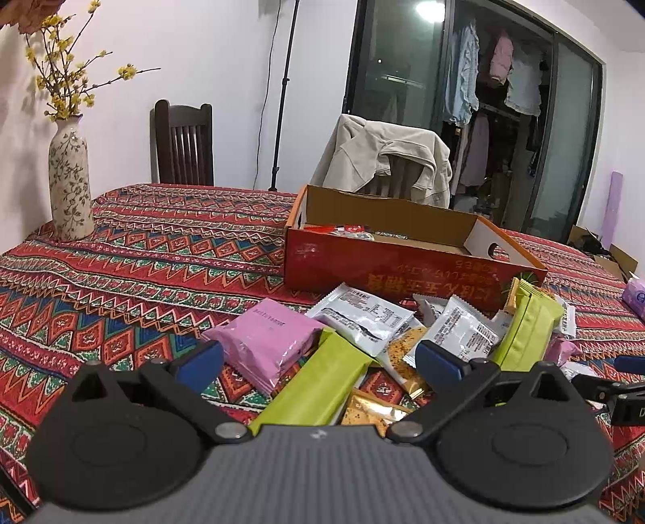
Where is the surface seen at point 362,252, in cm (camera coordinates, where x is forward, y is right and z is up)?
(29.7, 4.1, 1.5)

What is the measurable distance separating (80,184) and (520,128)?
14.402 feet

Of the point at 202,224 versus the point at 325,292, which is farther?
the point at 202,224

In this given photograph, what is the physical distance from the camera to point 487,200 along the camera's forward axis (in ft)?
11.55

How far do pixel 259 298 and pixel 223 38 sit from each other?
1260 millimetres

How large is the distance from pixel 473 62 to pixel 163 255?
2871 mm

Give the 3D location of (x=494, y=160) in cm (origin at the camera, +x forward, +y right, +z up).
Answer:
(322.0, 223.2, 138.5)

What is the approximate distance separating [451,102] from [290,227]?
8.565ft

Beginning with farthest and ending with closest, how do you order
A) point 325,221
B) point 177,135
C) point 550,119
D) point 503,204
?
point 503,204 > point 550,119 > point 177,135 > point 325,221

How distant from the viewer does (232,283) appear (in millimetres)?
317

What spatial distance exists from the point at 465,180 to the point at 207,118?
9.746ft

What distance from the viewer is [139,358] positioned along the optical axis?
7.80 inches

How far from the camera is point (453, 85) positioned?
2086 millimetres

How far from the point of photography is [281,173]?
5.926 ft

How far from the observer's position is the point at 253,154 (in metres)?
1.65

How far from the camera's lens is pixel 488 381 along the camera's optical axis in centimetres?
7.7

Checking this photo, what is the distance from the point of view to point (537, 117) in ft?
7.63

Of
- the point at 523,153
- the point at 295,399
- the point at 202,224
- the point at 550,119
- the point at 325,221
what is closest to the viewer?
the point at 295,399

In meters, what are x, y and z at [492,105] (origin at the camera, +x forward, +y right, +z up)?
(2.574, 1.902, 1.794)

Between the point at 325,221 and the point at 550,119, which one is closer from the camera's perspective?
the point at 325,221

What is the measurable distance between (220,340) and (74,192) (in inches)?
13.74

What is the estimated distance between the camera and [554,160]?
1.86 m
